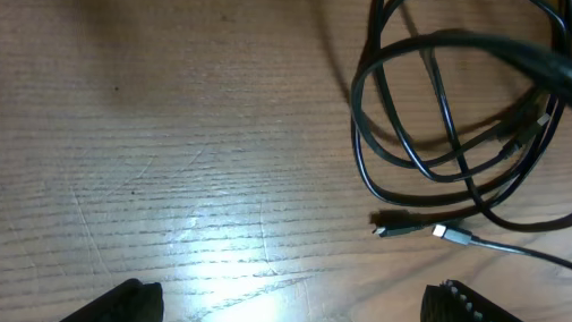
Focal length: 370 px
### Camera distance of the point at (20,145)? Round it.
16 centimeters

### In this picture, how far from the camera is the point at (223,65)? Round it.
18 centimeters

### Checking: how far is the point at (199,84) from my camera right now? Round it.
18 centimeters

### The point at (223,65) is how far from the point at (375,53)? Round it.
8 centimeters

